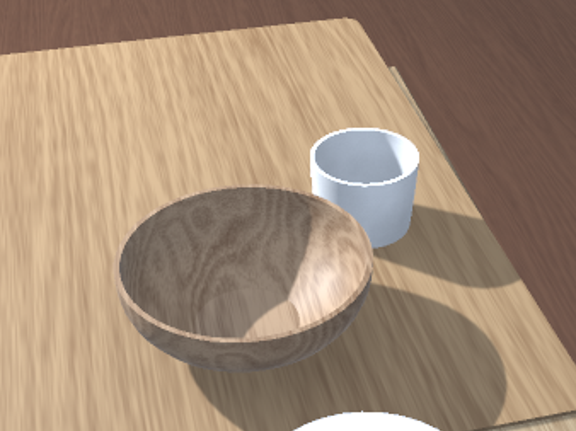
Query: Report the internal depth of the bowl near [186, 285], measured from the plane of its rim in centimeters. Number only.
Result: 5
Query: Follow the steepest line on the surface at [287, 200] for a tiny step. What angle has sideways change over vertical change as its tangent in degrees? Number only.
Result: 7
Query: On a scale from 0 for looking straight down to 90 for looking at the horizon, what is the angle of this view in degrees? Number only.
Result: 55
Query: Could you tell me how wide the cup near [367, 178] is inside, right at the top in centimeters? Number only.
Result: 6
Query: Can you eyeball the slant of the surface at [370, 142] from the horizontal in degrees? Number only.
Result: 87
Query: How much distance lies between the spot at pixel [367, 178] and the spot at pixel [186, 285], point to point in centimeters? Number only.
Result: 15
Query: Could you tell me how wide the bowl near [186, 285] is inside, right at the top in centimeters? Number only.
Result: 13
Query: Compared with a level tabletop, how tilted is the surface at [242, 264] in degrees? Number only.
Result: 32
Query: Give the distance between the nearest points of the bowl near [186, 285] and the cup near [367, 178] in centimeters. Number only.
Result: 2
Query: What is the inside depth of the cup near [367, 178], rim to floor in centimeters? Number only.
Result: 5
